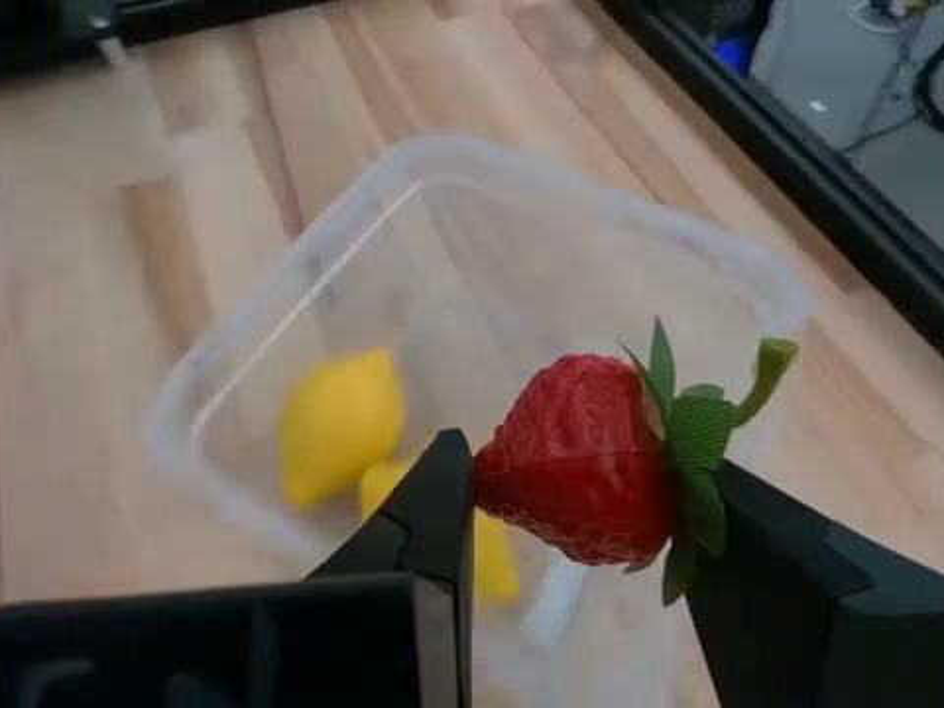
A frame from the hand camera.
**Question:** A gripper starting at the camera moves straight at a fixed speed. Which of the red strawberry at pixel (573, 480) or the lemon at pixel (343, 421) takes more time to reach?
**Answer:** the lemon

**Question:** Would the lemon need a longer hook than the red strawberry at pixel (573, 480) to pull it in to the camera?
**Answer:** yes

**Question:** On a slide of this picture viewed from its reverse side, which way from the lemon is the red strawberry at pixel (573, 480), left or right?
**Answer:** left

